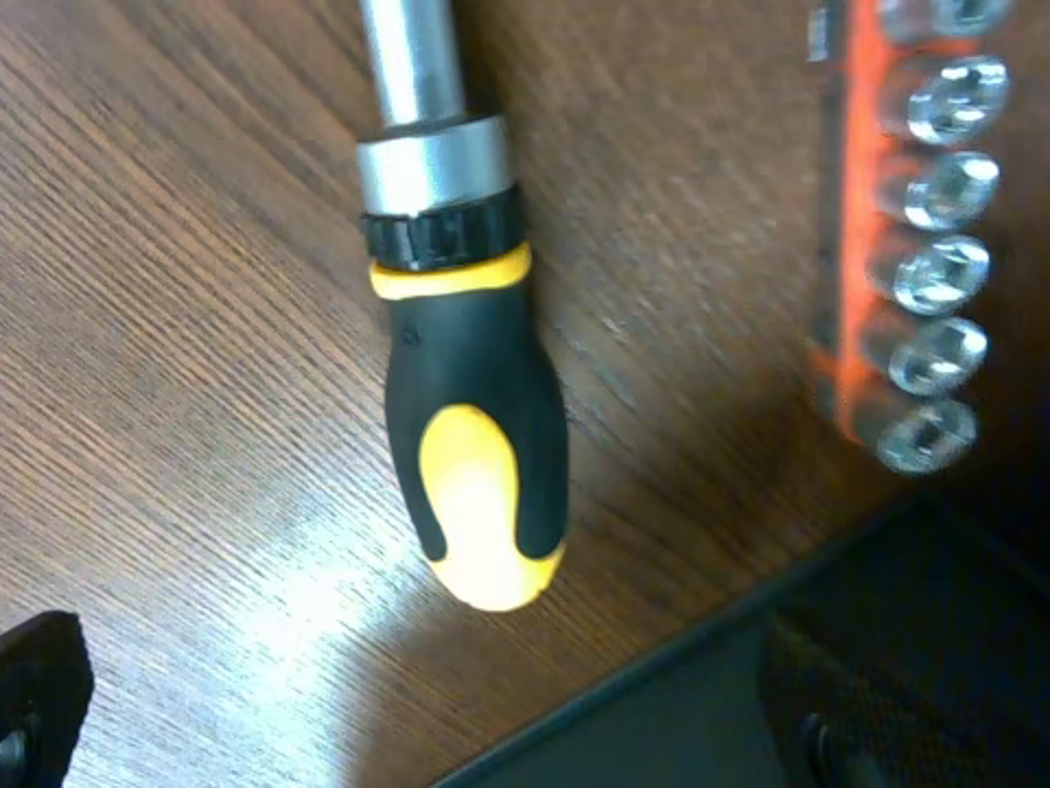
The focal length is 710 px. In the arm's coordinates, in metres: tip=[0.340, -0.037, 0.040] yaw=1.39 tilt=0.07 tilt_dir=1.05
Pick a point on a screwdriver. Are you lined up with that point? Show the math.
Screwdriver: at (477, 425)
Where the gripper would land: (412, 523)
Offset right in the image ≈ 0.010 m
Offset up in the image ≈ 0.020 m
Image right, in the arm's axes = (cos(yaw), sin(yaw)) = (cos(1.39), sin(1.39)) = (0.180, 0.984)
Image up, in the arm's axes = (-sin(yaw), cos(yaw)) = (-0.984, 0.180)
Move = offset right × image right + offset up × image up = 0.010 × (0.180, 0.984) + 0.020 × (-0.984, 0.180) = (-0.018, 0.013) m
New position = tip + move = (0.340, -0.037) + (-0.018, 0.013) = (0.322, -0.024) m
Distance to move = √((-0.018)² + 0.013²) = 0.022 m
Lined up (within 0.02 m)? 0.022 ≥ 0.02, so no
